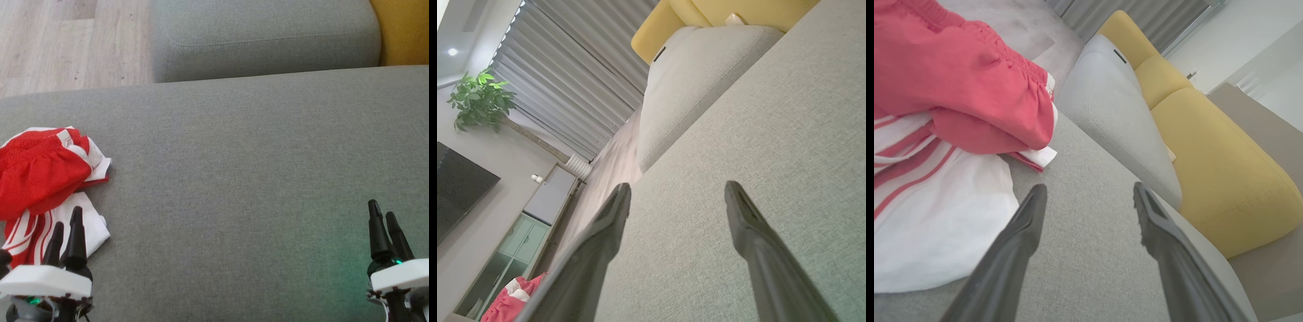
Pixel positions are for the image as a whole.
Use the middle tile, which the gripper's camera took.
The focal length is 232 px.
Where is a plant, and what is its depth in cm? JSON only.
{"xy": [478, 100], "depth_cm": 284.6}
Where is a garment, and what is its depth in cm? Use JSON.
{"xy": [511, 303], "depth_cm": 38.8}
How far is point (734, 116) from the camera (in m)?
0.32
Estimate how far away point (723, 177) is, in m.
0.26
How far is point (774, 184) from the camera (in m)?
0.20
